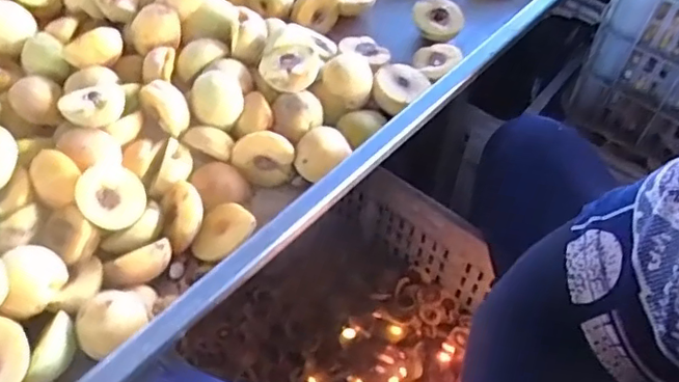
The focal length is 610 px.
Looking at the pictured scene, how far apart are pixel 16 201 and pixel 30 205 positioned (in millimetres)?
15

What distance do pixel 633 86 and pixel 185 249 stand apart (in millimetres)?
569

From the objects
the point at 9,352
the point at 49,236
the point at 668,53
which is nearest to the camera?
the point at 9,352

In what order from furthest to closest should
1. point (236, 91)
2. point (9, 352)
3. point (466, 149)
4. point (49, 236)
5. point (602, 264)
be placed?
point (466, 149), point (236, 91), point (49, 236), point (9, 352), point (602, 264)

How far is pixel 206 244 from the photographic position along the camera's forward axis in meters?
0.57

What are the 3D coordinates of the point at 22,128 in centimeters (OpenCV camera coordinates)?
(-32.9, -6.5, 62.4)

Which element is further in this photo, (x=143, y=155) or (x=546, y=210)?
(x=546, y=210)

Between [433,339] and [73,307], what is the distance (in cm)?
47.2

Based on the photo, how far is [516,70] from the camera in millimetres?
922

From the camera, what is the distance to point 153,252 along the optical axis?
0.54 meters

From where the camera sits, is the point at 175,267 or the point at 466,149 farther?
the point at 466,149

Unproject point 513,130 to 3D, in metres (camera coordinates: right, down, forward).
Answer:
(0.189, -0.066, 0.671)

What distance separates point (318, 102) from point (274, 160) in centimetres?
8.0

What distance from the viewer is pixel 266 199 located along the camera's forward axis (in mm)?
643

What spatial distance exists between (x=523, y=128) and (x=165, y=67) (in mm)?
390

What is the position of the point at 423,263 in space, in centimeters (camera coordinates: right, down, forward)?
(11.7, 10.1, 86.6)

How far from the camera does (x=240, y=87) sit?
631 millimetres

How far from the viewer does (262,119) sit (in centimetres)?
62.4

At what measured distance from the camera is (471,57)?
67.6 centimetres

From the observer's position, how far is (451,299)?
867 millimetres

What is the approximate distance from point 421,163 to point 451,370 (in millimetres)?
335

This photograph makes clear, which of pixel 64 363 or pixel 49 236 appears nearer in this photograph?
pixel 64 363

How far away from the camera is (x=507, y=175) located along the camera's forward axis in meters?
0.74
